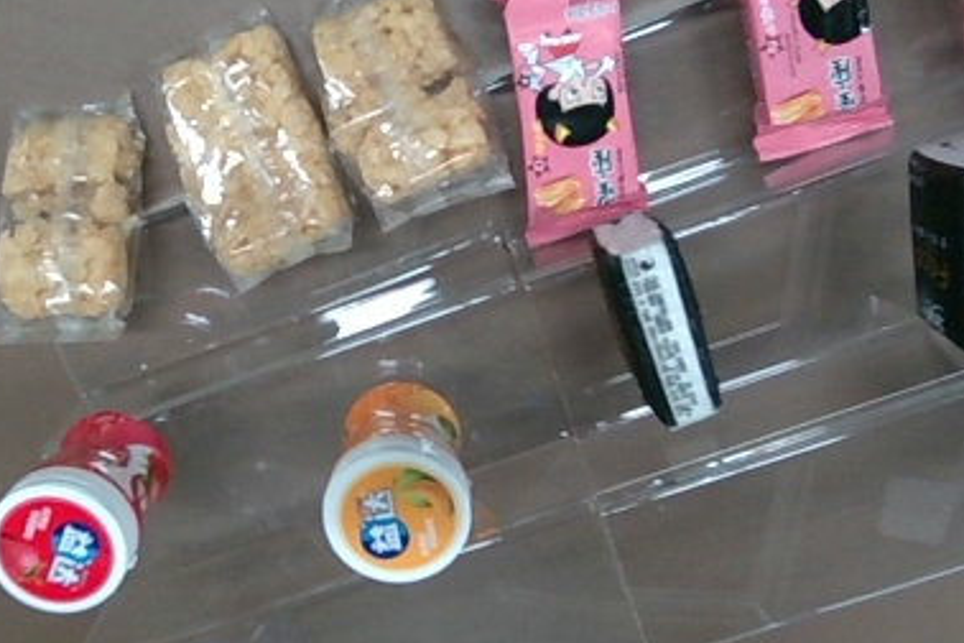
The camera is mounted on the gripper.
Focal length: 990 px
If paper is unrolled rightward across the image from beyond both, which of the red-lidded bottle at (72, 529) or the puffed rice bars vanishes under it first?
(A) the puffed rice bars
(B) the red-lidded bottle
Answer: B
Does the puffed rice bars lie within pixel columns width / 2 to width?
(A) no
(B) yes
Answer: A
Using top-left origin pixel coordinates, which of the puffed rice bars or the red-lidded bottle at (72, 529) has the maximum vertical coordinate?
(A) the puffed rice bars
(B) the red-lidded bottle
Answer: B
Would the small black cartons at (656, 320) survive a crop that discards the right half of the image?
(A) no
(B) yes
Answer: A
